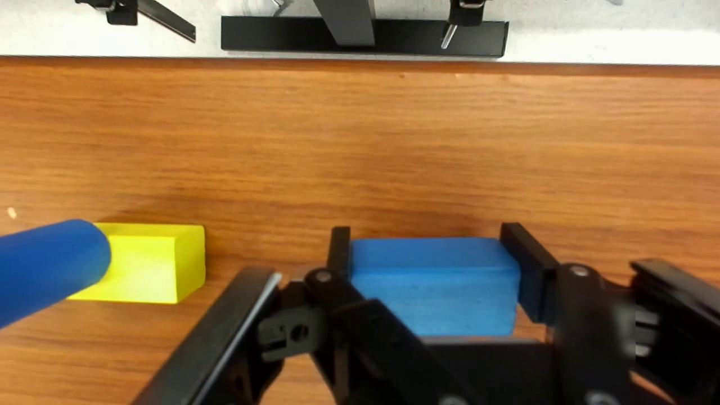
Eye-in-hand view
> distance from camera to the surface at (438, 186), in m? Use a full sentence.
From where the picture was taken, the surface at (438, 186) is about 0.194m away.
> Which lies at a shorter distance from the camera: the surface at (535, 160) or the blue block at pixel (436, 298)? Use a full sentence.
Of the surface at (535, 160) and the blue block at pixel (436, 298), the camera is closer to the blue block at pixel (436, 298).
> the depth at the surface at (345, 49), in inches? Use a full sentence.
Measured from the camera, the surface at (345, 49) is 35.7in away.
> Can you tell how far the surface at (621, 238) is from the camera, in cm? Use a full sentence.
The surface at (621, 238) is at a depth of 18.8cm.
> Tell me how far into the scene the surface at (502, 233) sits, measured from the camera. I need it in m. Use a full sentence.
The z-distance from the camera to the surface at (502, 233) is 0.162m.
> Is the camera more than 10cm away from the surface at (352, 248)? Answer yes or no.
Yes
